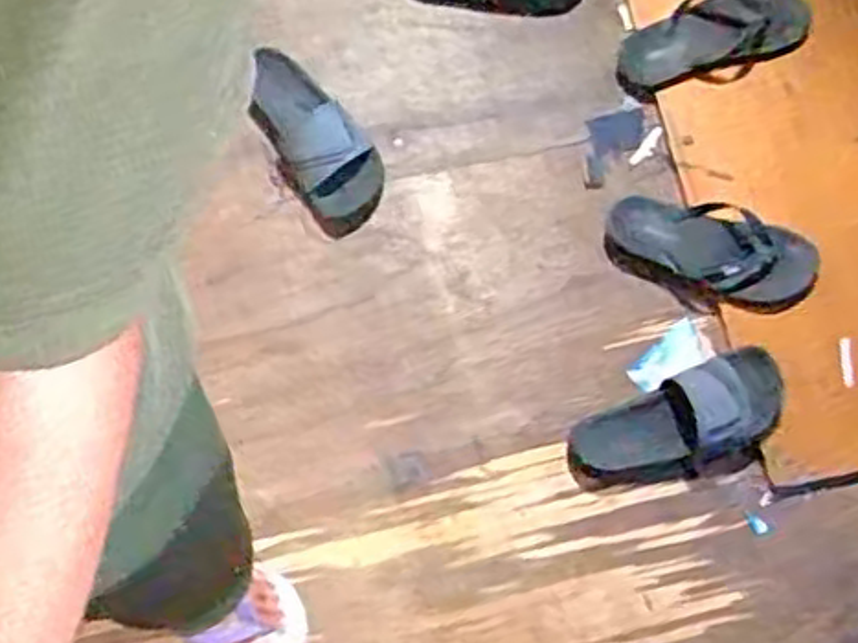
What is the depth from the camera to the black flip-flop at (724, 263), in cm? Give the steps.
Edge pixels: (602, 245), (819, 266)
Actual span across the view ≈ 29.3 cm
Span in the image = sqrt((819 - 602)^2 + (266 - 245)^2) = 218 px
Focal length ≈ 1100 px
Depth = focal length * actual span / span in the image = 1100 * 29.3 / 218 = 147.8 cm
